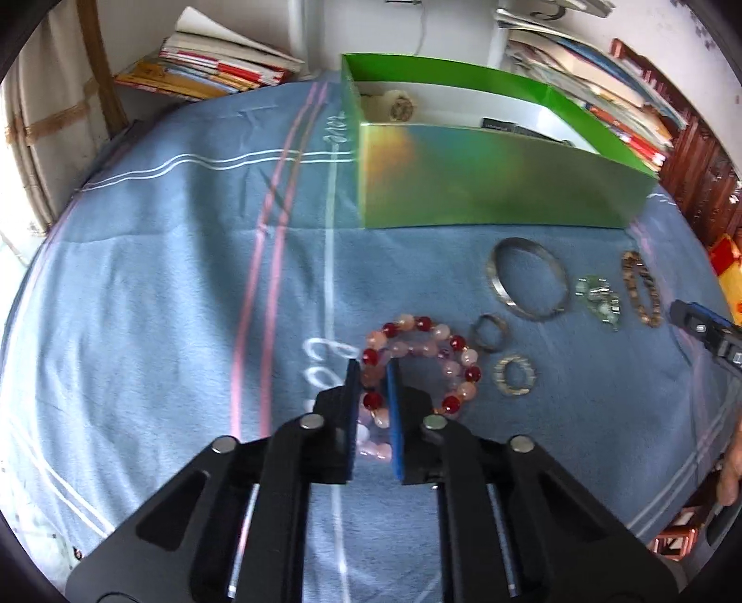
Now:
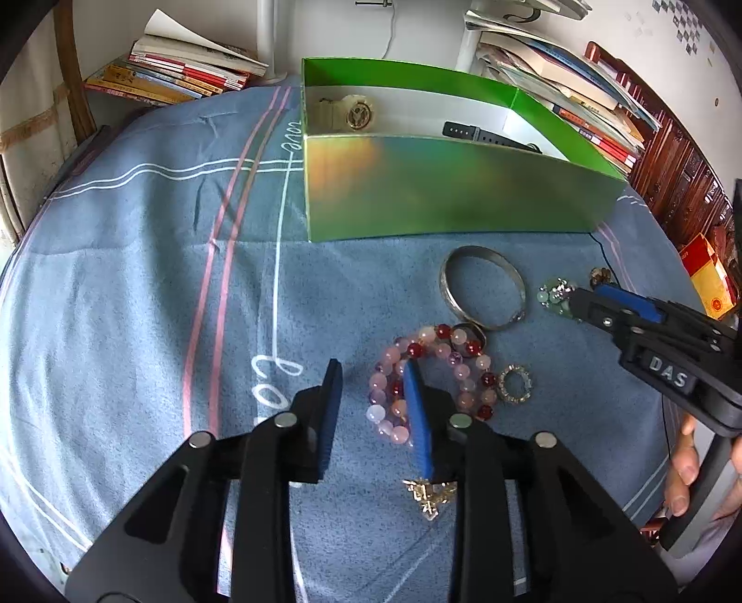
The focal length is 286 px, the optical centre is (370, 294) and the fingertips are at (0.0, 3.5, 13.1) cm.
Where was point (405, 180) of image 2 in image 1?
[449, 172]
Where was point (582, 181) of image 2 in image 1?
[613, 175]
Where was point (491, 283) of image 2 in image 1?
[536, 273]
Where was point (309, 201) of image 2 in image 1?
[360, 189]
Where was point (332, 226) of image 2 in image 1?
[383, 213]
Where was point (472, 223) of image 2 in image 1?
[514, 215]
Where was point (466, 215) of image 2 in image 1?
[508, 207]
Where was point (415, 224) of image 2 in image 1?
[461, 215]
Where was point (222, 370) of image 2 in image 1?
[274, 353]
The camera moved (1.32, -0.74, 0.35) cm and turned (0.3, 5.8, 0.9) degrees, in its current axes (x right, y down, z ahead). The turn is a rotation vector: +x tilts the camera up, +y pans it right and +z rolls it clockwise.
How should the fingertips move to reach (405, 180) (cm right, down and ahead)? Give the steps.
In image 1: (449, 172)
Lens distortion: too large to triangulate
Depth by eye ≈ 14.2 cm
Right of the camera ≈ 1.8 cm
Down from the camera ≈ -6.1 cm
Offset = (right, down, depth) - fingertips = (1.8, -6.1, 14.2) - (0.0, 3.5, 13.1) = (1.8, -9.6, 1.1) cm
Would the fingertips close on that exact spot? no
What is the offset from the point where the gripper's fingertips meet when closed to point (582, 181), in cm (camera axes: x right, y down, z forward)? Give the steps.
In image 1: (613, 175)
Lens distortion: too large to triangulate
Depth by eye ≈ 15.8 cm
Right of the camera ≈ 15.9 cm
Down from the camera ≈ -8.5 cm
Offset = (right, down, depth) - fingertips = (15.9, -8.5, 15.8) - (0.0, 3.5, 13.1) = (15.9, -12.0, 2.7) cm
Would the fingertips close on that exact spot? no
